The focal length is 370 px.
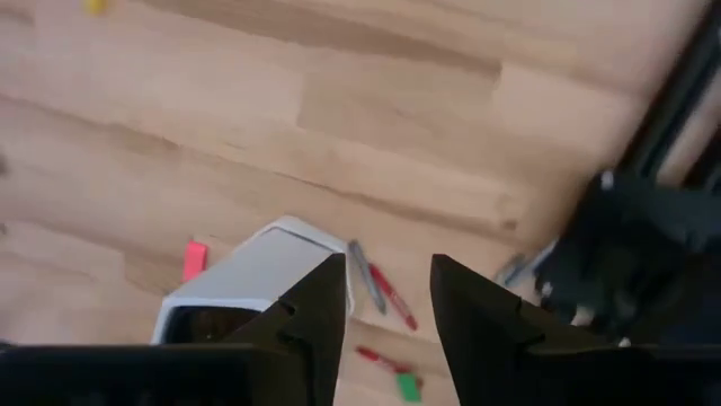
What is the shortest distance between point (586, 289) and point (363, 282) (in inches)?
7.74

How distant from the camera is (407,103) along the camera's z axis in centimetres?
30.1

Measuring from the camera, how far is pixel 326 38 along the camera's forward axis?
291mm

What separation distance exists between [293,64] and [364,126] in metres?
0.077

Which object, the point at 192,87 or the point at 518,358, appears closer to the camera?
the point at 518,358

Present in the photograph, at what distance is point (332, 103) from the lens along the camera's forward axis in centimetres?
30.9

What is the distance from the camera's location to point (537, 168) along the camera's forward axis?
0.305m

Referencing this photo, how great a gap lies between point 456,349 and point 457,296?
13 mm

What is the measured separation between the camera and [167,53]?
311 millimetres

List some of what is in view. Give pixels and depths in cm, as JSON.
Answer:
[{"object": "red stick", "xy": [391, 296], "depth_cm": 36.8}]

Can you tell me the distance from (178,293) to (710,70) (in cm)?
38.9

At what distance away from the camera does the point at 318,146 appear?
1.062 ft

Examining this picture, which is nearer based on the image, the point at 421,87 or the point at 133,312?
the point at 421,87

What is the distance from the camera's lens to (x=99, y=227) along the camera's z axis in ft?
1.273

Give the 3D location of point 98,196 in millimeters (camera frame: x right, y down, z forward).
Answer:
(-266, -8, 373)

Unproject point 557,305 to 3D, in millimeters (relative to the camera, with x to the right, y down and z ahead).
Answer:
(177, 89, 320)

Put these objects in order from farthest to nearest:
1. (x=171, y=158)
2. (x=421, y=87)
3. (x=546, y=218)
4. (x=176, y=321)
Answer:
(x=171, y=158) > (x=546, y=218) > (x=421, y=87) > (x=176, y=321)

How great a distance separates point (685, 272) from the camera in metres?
0.207
